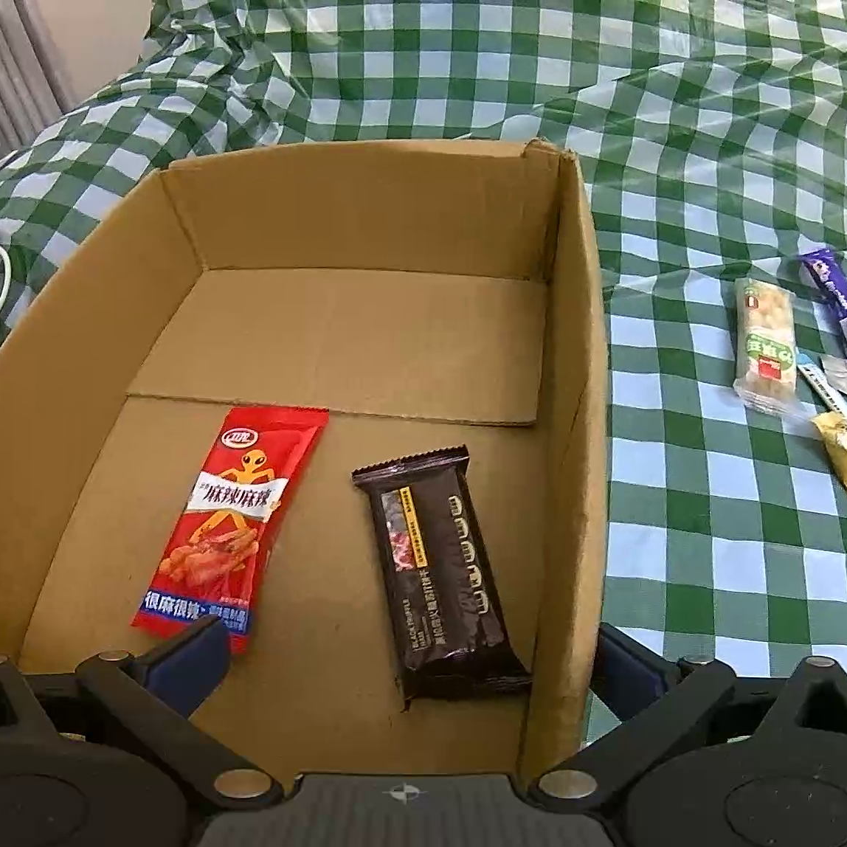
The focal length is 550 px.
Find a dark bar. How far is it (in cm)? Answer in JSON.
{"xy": [442, 576], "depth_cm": 22.5}
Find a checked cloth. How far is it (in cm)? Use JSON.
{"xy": [744, 148], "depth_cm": 36.9}
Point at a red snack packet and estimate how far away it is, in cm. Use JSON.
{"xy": [232, 517], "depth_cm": 25.9}
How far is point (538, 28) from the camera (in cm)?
38.5
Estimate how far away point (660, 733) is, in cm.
6.6
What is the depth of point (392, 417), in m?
0.29
